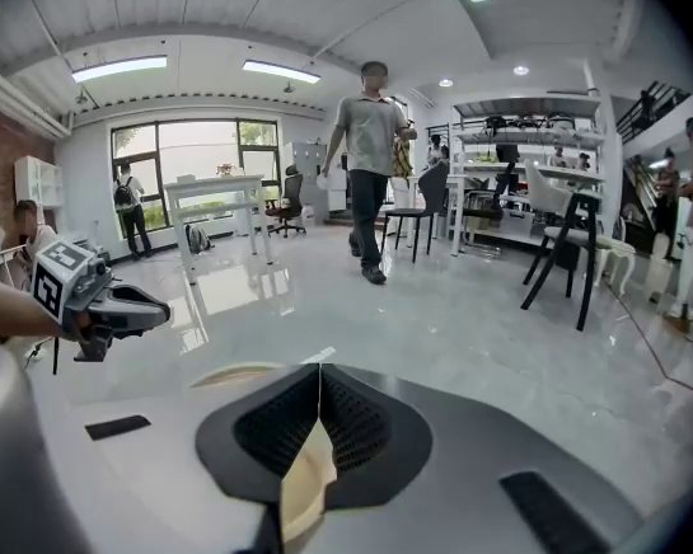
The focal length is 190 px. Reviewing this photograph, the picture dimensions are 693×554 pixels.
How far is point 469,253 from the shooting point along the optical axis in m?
1.87

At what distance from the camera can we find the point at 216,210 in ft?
4.28

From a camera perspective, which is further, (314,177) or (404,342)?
(314,177)

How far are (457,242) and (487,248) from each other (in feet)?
2.38

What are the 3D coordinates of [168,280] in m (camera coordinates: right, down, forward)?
(-1.636, 0.039, 1.338)

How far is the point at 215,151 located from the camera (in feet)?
9.74

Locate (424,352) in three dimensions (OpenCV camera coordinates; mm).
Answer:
(291, 279, 673)

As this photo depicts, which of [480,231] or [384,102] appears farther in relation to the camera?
[480,231]

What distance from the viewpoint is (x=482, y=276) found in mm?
1326

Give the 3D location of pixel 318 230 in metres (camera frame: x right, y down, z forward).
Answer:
(-0.516, -0.873, 3.494)

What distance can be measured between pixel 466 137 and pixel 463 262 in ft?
6.15

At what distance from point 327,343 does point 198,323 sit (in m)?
0.69

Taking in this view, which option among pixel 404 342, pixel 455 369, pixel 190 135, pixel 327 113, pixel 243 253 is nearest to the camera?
pixel 455 369

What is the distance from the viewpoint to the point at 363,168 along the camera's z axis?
116.9 centimetres

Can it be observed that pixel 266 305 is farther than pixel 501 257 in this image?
No

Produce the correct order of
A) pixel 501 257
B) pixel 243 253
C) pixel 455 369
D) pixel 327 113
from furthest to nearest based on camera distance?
pixel 327 113, pixel 243 253, pixel 501 257, pixel 455 369

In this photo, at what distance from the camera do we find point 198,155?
276.8cm

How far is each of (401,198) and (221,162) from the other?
3646 millimetres

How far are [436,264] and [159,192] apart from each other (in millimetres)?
4634

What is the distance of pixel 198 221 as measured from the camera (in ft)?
10.36

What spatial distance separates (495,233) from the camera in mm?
2081

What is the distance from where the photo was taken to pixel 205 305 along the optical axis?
38.47 inches

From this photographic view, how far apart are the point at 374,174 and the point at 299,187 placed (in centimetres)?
215.7
